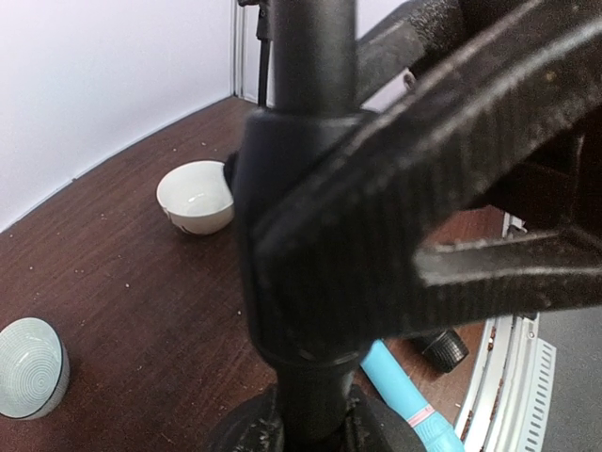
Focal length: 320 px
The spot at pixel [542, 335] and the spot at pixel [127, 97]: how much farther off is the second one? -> Depth difference is 172 millimeters.
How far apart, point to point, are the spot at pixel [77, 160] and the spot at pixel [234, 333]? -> Best guess: 472 millimeters.
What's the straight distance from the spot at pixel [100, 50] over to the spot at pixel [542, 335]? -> ~867 millimeters
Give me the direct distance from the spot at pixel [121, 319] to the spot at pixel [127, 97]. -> About 456 millimeters, straight-line.
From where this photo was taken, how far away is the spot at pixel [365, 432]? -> Approximately 66 millimeters.
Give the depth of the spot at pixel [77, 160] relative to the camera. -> 490 millimeters from the camera.
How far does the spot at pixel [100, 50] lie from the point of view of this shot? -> Maybe 424 millimeters.
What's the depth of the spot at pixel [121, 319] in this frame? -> 321 millimeters, roughly.
